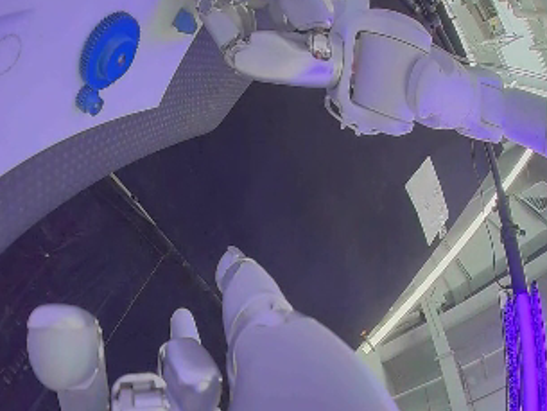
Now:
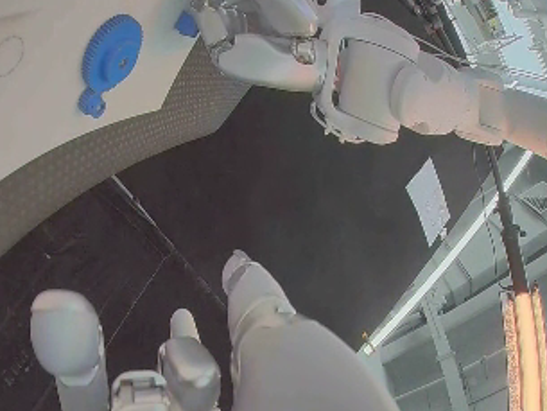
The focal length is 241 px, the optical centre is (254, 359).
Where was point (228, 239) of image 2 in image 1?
[227, 236]
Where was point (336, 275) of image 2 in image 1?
[335, 273]
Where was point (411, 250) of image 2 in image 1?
[411, 248]
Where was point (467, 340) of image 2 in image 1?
[466, 339]
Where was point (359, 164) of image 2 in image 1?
[358, 162]
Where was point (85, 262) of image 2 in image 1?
[83, 261]
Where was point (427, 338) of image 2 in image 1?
[426, 337]
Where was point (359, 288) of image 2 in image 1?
[358, 286]
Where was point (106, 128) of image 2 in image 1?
[104, 125]
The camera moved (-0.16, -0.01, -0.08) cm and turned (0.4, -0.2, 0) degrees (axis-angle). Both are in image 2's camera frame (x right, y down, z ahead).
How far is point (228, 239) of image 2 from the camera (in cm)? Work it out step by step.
Same point in image 1: (227, 236)
Lens distortion: too large to triangulate
Depth by eye ≈ 94.2 cm
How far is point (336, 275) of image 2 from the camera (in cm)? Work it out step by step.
Same point in image 1: (335, 273)
Lens distortion: too large to triangulate
Depth by eye ≈ 106.6 cm
